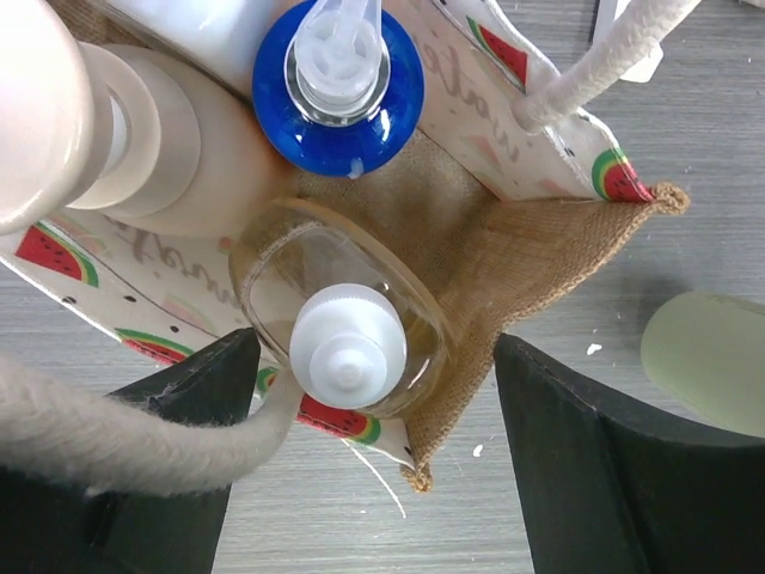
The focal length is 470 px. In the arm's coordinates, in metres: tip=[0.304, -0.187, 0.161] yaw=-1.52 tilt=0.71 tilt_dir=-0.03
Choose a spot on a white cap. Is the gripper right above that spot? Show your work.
White cap: pixel (347, 353)
Going straight down, the gripper lands at: (375, 342)
Offset right in the image ≈ -0.009 m
Offset up in the image ≈ 0.007 m (as if seen from straight overhead; perspective puts the point's pixel below the landing spot)
Image right, in the arm's axes = (cos(yaw), sin(yaw)) = (cos(-1.52), sin(-1.52)) = (0.051, -0.999)
Image up, in the arm's axes = (-sin(yaw), cos(yaw)) = (0.999, 0.051)
Move = offset right · image right + offset up · image up = -0.009 · (0.051, -0.999) + 0.007 · (0.999, 0.051) = (0.007, 0.009) m
Target = tip + move = (0.304, -0.187) + (0.007, 0.009) = (0.311, -0.178) m
Distance to move = √(0.007² + 0.009²) = 0.011 m
Lined up (within 0.02 m)? 0.011 < 0.02, so yes
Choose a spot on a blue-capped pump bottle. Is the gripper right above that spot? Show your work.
Blue-capped pump bottle: pixel (337, 90)
Going straight down, the gripper lands at: (375, 342)
Offset right in the image ≈ -0.011 m
Offset up in the image ≈ 0.069 m
Image right, in the arm's axes = (cos(yaw), sin(yaw)) = (cos(-1.52), sin(-1.52)) = (0.051, -0.999)
Image up, in the arm's axes = (-sin(yaw), cos(yaw)) = (0.999, 0.051)
Move = offset right · image right + offset up · image up = -0.011 · (0.051, -0.999) + 0.069 · (0.999, 0.051) = (0.068, 0.015) m
Target = tip + move = (0.304, -0.187) + (0.068, 0.015) = (0.372, -0.172) m
Distance to move = √(0.068² + 0.015²) = 0.070 m
Lined up (within 0.02 m)? 0.070 ≥ 0.02, so no
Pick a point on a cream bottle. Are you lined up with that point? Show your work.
Cream bottle: pixel (179, 144)
Going straight down, the gripper lands at: (375, 342)
Offset right in the image ≈ -0.055 m
Offset up in the image ≈ 0.059 m
Image right, in the arm's axes = (cos(yaw), sin(yaw)) = (cos(-1.52), sin(-1.52)) = (0.051, -0.999)
Image up, in the arm's axes = (-sin(yaw), cos(yaw)) = (0.999, 0.051)
Move = offset right · image right + offset up · image up = -0.055 · (0.051, -0.999) + 0.059 · (0.999, 0.051) = (0.056, 0.058) m
Target = tip + move = (0.304, -0.187) + (0.056, 0.058) = (0.360, -0.129) m
Distance to move = √(0.056² + 0.058²) = 0.081 m
Lined up (within 0.02 m)? 0.081 ≥ 0.02, so no
